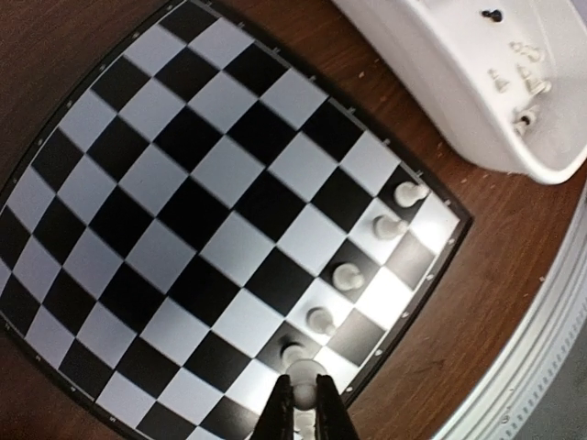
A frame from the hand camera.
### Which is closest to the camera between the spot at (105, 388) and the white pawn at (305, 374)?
the white pawn at (305, 374)

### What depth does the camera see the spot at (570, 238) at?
10.6 in

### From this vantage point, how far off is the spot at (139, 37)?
6.3 in

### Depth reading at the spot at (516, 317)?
9.6 in

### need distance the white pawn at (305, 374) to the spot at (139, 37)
8.6 in

